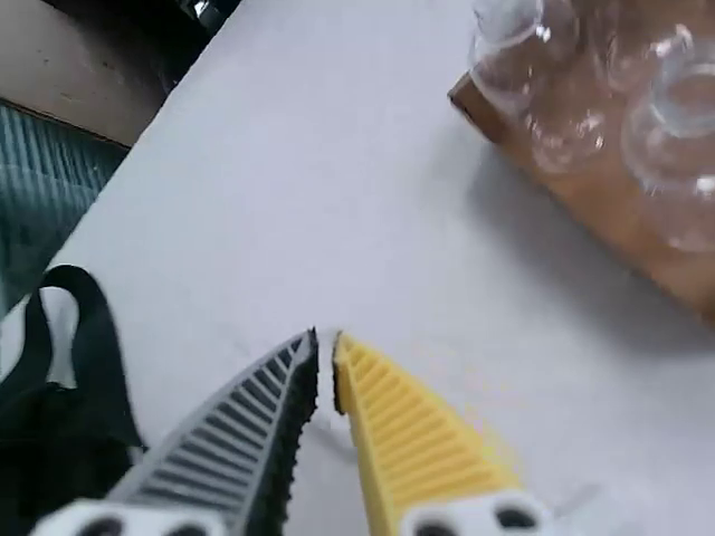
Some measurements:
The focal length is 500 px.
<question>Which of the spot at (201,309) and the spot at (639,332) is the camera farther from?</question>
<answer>spot at (201,309)</answer>
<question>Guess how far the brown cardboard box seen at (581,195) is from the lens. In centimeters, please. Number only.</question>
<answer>24.4</answer>
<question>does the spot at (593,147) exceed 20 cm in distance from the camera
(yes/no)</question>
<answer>Yes.</answer>
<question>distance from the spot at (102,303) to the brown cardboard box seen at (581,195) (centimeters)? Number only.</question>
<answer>40.9</answer>
